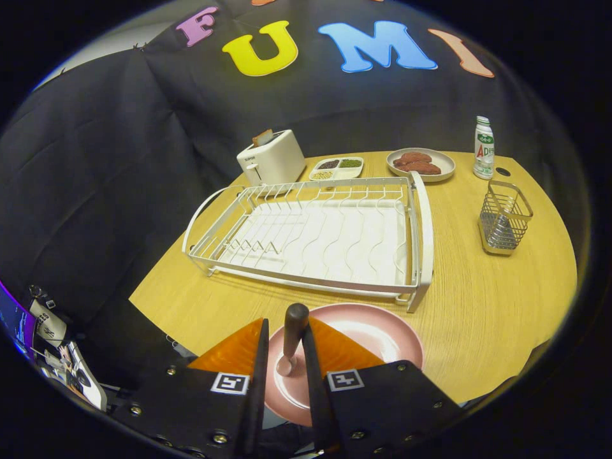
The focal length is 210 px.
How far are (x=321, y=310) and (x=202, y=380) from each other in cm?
20.6

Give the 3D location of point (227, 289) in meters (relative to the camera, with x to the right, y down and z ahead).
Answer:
(-0.143, 0.128, 0.352)

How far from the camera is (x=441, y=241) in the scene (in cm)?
30.5

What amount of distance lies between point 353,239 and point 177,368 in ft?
1.12

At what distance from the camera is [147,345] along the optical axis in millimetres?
598

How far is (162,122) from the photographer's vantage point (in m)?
0.70

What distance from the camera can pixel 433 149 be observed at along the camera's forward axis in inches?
23.80

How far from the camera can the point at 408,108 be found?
0.53 meters

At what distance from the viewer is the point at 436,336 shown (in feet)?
0.61

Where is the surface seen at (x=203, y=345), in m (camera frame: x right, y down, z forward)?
(-0.160, 0.213, 0.254)

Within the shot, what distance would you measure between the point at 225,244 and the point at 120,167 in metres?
0.71

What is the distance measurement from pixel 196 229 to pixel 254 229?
0.821ft

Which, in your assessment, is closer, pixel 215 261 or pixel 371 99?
pixel 215 261

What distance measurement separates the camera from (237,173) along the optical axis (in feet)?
3.13

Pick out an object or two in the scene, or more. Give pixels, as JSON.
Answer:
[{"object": "bench", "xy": [482, 306]}]

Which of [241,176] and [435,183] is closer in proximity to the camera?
[435,183]

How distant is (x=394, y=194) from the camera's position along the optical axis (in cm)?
44.8

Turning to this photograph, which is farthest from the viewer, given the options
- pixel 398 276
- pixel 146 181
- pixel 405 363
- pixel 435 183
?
pixel 146 181
